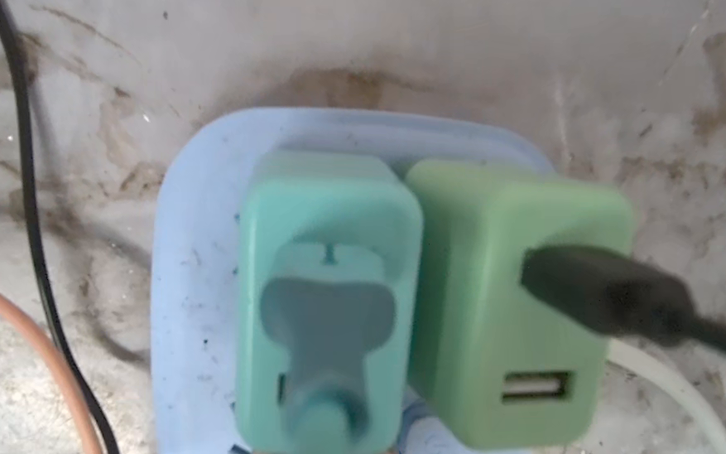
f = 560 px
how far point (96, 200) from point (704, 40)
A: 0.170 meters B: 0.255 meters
A: 0.170 meters
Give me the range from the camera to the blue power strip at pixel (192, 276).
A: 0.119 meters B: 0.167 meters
A: 0.119 meters
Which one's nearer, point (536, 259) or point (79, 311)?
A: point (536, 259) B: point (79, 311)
A: point (536, 259)
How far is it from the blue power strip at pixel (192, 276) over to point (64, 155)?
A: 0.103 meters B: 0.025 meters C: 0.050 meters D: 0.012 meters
C: 0.050 meters
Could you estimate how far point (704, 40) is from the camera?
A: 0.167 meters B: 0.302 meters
A: 0.167 meters
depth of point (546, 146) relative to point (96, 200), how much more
0.022 meters
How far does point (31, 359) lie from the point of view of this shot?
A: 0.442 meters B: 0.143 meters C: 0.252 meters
B: 0.143 meters
